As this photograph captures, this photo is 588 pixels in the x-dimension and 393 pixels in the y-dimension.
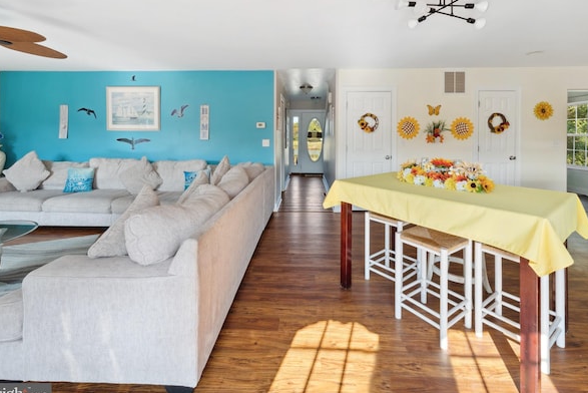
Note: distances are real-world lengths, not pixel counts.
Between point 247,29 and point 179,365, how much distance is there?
126 inches

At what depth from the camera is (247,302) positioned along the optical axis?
7.31 ft

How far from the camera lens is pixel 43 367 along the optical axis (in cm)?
135

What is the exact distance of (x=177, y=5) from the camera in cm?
277

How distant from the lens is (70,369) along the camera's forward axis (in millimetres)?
1355

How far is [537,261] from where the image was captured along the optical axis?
1238mm

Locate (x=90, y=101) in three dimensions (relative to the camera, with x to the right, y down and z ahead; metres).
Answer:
(-3.36, -1.57, 5.19)

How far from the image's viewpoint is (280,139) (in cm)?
626

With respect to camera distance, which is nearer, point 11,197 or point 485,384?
point 485,384

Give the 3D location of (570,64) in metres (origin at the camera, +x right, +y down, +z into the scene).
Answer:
(4.28, -2.04, 4.63)

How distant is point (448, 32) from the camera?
11.0ft

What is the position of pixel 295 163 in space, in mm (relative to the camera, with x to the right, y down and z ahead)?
(46, -1152, 10893)

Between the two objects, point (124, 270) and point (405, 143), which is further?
point (405, 143)

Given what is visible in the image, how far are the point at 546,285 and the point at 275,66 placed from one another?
4398 mm

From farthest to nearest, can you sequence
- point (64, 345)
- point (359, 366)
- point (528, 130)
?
point (528, 130)
point (359, 366)
point (64, 345)

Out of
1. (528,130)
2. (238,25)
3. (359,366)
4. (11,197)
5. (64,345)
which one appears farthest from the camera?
(528,130)

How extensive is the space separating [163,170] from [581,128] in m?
8.57

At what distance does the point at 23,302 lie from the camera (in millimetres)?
1325

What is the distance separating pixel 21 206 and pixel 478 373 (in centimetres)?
490

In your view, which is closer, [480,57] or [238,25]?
[238,25]

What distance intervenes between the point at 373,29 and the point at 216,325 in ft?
10.6

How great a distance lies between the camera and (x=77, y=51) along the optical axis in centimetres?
412

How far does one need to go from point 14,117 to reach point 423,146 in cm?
681
